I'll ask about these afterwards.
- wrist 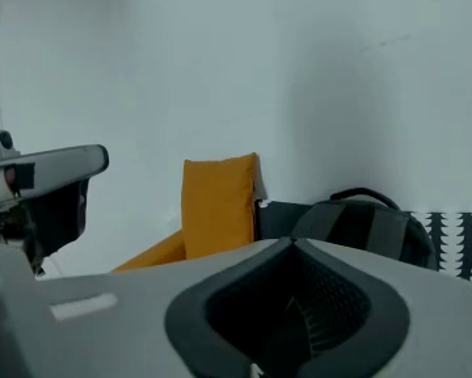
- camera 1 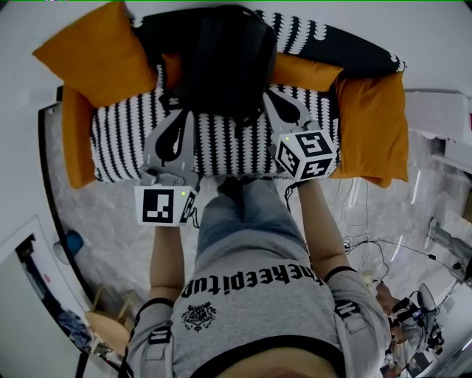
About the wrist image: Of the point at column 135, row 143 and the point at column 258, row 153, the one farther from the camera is the point at column 135, row 143.
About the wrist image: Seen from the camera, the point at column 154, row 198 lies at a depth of 163.8 centimetres.
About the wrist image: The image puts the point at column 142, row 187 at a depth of 157.0 centimetres.
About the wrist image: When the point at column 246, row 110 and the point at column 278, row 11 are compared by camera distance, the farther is the point at column 246, row 110.
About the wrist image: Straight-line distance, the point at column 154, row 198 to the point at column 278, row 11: 156.8 centimetres.
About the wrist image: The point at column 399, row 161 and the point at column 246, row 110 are 44.5 centimetres apart.
